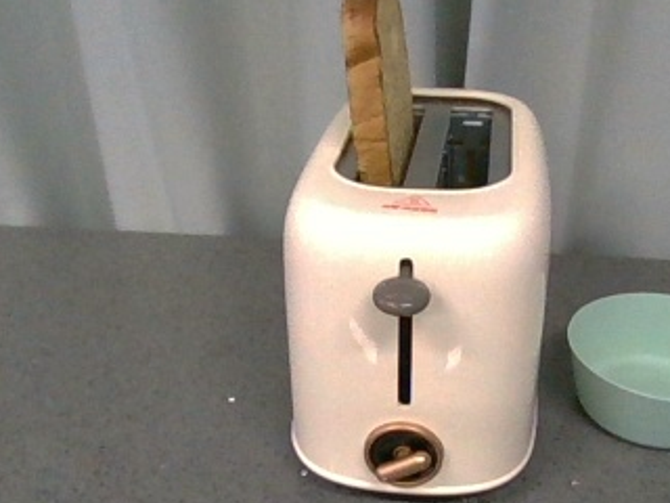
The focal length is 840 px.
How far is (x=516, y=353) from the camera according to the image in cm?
38.3

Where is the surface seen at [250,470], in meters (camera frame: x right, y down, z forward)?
(-0.047, 0.122, 0.462)

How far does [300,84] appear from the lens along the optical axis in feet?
2.205

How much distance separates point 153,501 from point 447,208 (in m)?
0.222

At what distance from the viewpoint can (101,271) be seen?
0.700 m

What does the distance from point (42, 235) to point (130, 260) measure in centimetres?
10.5

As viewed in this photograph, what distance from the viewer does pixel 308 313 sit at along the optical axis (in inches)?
15.32

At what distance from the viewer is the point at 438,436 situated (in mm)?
395

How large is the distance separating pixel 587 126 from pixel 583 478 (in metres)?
0.310

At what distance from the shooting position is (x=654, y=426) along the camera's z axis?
44.4 centimetres

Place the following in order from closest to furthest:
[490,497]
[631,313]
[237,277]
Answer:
[490,497] → [631,313] → [237,277]

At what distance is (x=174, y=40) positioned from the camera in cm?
67.1

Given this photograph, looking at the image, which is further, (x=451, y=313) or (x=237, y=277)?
(x=237, y=277)

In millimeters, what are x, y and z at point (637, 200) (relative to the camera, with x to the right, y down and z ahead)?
(246, -42, 669)

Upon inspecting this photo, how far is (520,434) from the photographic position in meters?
0.414

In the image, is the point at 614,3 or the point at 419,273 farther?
the point at 614,3

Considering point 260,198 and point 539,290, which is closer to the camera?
point 539,290

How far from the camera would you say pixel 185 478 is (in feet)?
1.502

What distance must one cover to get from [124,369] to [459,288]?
0.286 m

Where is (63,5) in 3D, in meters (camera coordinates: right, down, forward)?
(-0.204, -0.184, 0.683)

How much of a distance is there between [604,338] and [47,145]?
0.497 meters

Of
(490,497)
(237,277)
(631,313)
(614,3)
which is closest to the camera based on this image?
(490,497)

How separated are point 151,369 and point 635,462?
313 millimetres
